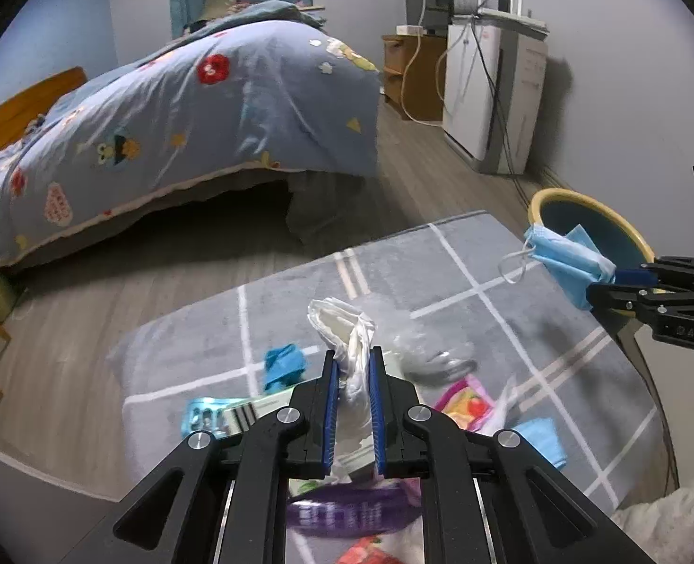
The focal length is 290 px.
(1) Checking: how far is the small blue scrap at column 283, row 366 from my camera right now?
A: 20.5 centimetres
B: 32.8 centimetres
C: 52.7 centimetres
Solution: A
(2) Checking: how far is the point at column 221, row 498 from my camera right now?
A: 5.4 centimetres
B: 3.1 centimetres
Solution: A
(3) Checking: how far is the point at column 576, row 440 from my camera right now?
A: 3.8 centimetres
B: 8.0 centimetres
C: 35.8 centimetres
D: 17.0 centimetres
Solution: D
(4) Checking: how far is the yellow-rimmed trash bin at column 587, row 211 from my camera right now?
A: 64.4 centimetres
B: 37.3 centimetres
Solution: B
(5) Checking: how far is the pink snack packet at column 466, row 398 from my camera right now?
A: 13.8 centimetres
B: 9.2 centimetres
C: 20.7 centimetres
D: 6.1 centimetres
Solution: C
